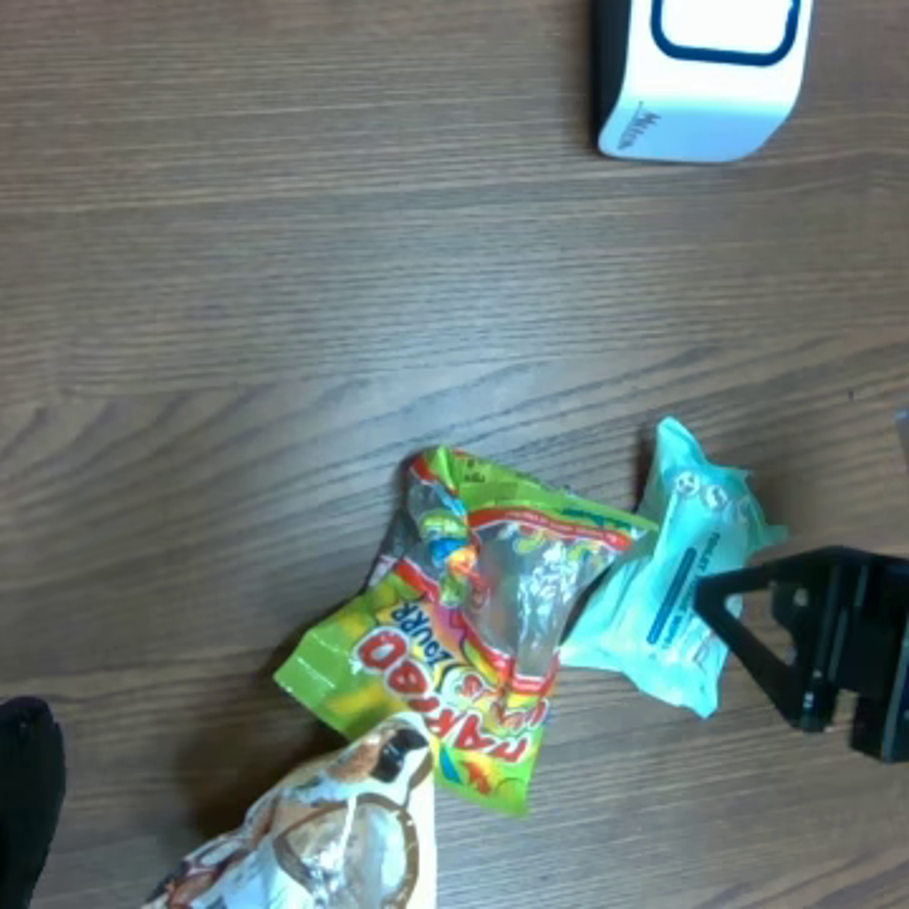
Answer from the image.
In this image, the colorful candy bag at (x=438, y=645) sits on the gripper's left.
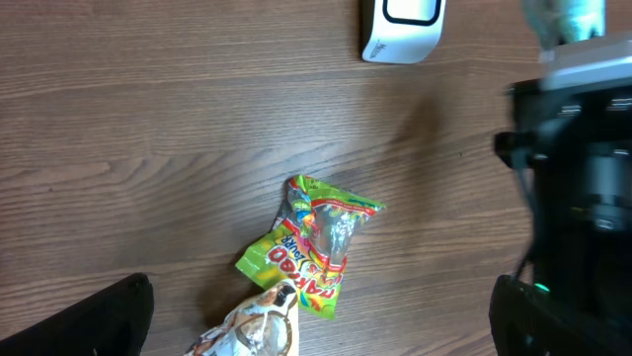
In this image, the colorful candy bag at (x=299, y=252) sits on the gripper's left.
